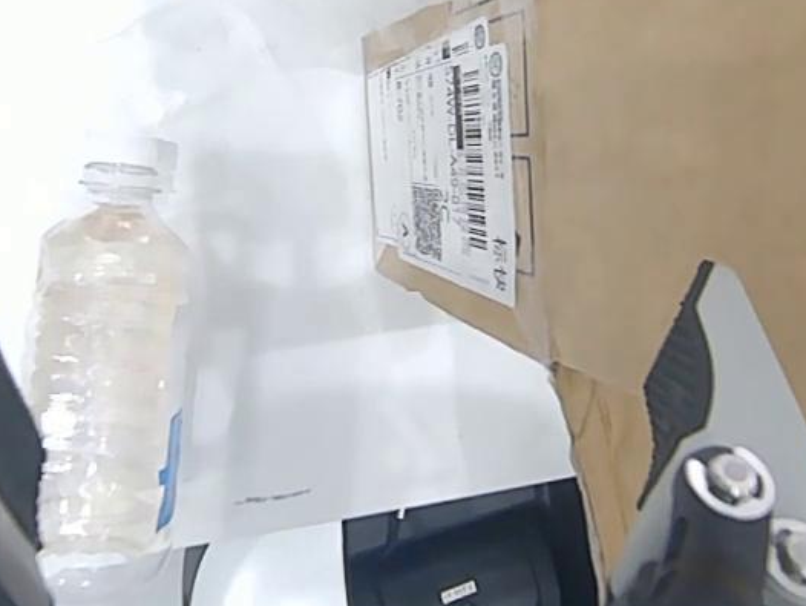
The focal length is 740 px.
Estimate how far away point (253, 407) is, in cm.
34.8
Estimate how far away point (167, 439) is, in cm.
30.1
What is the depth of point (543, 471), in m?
0.391
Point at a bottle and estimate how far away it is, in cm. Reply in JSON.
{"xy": [104, 393], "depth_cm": 29.4}
